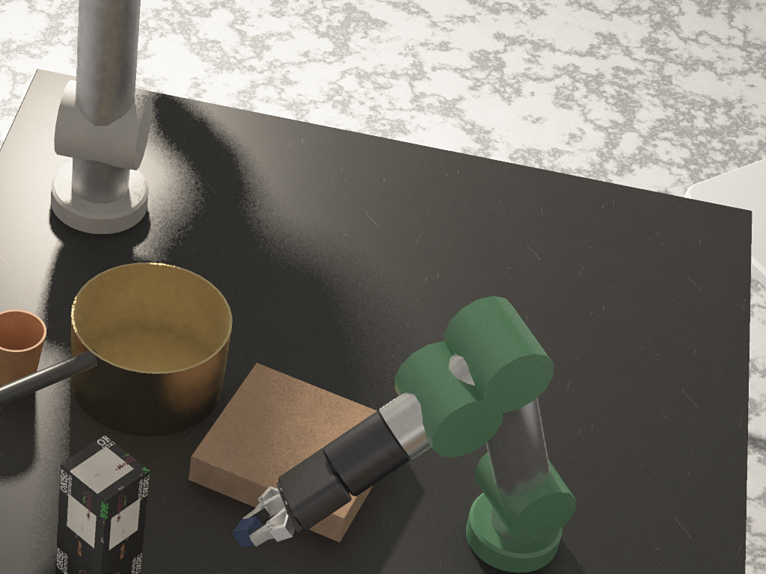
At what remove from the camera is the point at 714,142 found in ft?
13.894

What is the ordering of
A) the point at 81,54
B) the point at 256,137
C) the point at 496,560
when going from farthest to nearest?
the point at 256,137
the point at 81,54
the point at 496,560

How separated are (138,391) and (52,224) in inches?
16.39

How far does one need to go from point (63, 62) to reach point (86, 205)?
1329 mm

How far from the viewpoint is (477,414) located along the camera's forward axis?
2283 millimetres

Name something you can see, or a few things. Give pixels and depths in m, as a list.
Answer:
- cup [19, 344]: 2.666 m

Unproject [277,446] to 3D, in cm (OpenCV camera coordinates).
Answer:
(-13.0, 19.6, 257.6)

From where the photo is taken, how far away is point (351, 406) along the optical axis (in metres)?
2.643

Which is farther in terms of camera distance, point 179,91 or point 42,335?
point 179,91

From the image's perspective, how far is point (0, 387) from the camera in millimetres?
2454

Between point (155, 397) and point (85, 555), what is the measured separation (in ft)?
0.882

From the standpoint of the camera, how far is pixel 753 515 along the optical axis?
11.456 ft

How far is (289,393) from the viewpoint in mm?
2645

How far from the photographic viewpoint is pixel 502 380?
89.10 inches

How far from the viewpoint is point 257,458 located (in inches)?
100.66

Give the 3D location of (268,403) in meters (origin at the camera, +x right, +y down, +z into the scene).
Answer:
(-0.144, 0.146, 2.628)

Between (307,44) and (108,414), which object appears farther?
(307,44)

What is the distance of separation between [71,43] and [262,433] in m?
1.794
